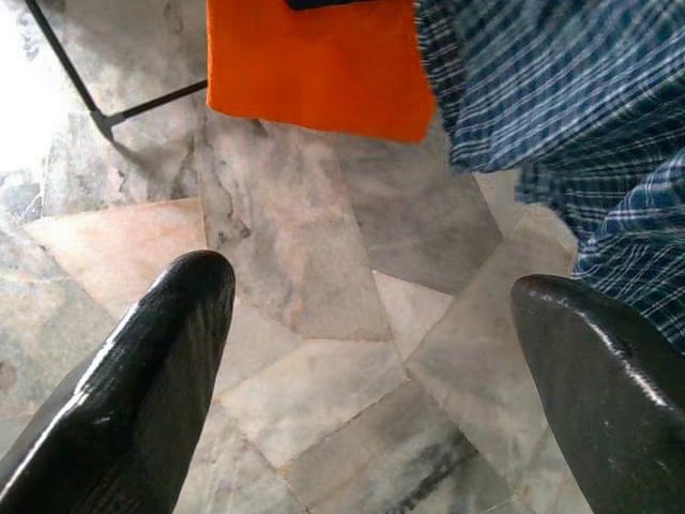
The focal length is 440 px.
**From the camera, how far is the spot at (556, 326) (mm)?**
Roughly 82 millimeters

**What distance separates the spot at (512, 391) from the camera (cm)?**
Roughly 78.3 centimeters

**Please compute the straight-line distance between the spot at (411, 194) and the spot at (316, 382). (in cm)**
Roughly 46.3 centimeters

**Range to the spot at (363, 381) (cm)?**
Roughly 75.9 centimeters

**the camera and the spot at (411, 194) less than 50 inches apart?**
Yes

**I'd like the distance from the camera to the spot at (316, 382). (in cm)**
Roughly 74.9 centimeters

